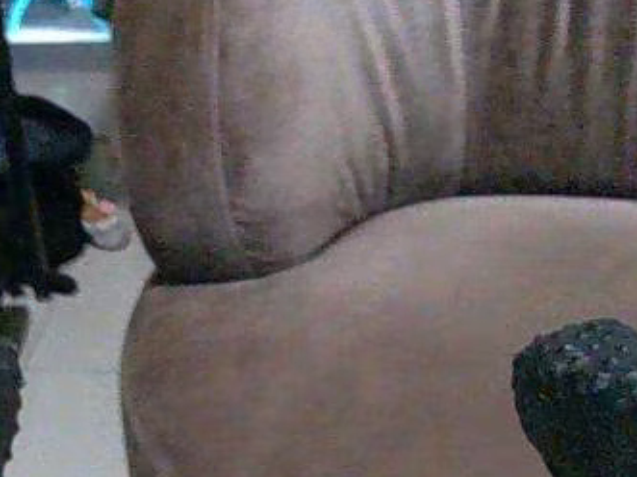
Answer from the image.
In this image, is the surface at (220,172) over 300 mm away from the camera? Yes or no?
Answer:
Yes.
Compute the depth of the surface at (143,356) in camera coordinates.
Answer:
Roughly 57.0 cm.
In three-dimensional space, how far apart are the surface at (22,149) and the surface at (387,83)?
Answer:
Roughly 66.8 cm in a straight line.
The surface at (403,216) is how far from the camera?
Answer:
Around 73.2 cm.
